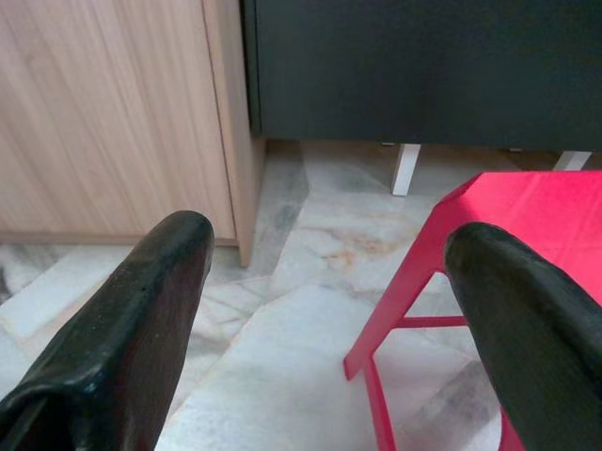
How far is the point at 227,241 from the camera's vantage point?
2.589 feet

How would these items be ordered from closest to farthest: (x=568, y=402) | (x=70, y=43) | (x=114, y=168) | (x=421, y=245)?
(x=568, y=402), (x=421, y=245), (x=70, y=43), (x=114, y=168)

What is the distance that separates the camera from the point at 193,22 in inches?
18.77

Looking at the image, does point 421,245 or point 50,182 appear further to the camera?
point 50,182

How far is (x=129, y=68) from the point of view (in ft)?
1.709

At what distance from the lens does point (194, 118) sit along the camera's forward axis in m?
0.574

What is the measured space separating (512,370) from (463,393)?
2.232 feet

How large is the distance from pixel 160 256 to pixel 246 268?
0.770m

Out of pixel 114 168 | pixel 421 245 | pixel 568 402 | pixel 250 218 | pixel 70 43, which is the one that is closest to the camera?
pixel 568 402

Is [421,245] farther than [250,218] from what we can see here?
No

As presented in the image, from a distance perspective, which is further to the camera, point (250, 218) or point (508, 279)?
point (250, 218)

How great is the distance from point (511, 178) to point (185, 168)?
492 millimetres

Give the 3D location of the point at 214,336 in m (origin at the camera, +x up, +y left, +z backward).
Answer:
(-0.214, 0.165, -0.717)

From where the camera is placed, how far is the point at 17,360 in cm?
66.7

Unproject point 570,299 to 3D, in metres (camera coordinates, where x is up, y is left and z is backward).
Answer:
(-0.013, -0.047, -0.065)

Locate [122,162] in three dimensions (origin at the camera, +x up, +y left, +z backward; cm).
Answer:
(10.3, 30.0, -63.4)

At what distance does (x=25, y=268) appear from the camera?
80.5 cm

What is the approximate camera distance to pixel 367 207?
0.993m

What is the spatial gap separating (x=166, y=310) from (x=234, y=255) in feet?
2.625

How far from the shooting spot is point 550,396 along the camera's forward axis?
2.61 inches

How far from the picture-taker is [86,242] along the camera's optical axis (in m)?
0.826

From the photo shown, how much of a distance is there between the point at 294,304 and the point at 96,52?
0.543 m

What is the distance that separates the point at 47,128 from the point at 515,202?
653 mm
